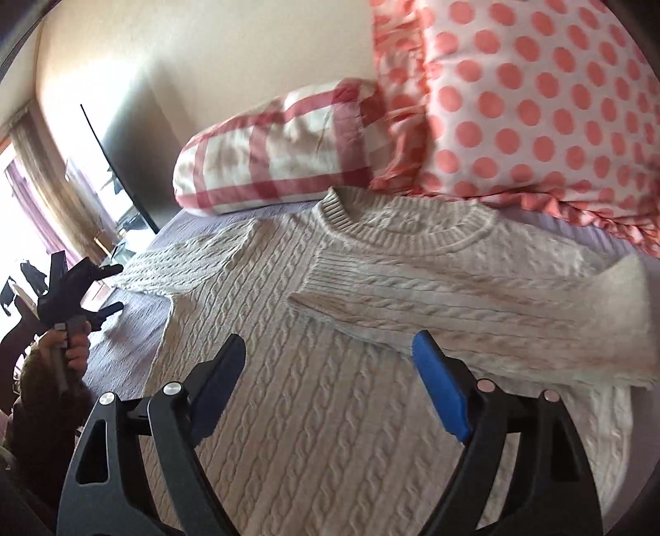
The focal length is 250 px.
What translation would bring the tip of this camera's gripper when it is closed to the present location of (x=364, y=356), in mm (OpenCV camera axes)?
(27, 32, 60)

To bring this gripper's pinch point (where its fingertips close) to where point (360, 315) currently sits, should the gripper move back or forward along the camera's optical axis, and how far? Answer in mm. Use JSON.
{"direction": "forward", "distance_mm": 85}

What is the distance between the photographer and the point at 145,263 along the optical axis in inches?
16.29

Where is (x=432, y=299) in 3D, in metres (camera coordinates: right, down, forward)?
(0.089, 0.027, 0.204)

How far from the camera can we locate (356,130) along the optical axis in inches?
10.30

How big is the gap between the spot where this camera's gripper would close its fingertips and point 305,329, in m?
0.096

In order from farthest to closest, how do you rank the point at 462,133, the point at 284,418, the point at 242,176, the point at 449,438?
the point at 242,176, the point at 462,133, the point at 284,418, the point at 449,438

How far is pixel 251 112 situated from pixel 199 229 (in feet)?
0.764

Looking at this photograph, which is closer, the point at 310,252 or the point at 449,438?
the point at 449,438

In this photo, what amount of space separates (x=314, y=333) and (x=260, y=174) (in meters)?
0.237

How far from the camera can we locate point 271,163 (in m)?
0.318

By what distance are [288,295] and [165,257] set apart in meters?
0.296

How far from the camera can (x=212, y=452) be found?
156mm

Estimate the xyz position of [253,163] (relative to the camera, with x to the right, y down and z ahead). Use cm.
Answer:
(-10.6, -14.9, 32.9)

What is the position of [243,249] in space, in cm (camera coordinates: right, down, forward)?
(-11.2, -2.6, 32.4)

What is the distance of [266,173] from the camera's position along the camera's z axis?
0.329 metres

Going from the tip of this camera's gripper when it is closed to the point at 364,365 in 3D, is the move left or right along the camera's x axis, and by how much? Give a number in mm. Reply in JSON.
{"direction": "right", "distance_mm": 27}

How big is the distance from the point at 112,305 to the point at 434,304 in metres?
0.506

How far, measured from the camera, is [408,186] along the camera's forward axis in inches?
12.03

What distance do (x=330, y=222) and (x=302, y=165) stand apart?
0.083 metres

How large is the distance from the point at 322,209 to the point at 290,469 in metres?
0.292

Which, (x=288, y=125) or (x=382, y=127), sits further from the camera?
(x=288, y=125)

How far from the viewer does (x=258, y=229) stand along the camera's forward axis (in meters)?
0.346

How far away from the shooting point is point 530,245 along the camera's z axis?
19.9 cm

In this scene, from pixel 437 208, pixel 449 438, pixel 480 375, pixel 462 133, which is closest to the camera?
pixel 449 438

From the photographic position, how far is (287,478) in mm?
134

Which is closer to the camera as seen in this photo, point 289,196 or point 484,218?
point 484,218
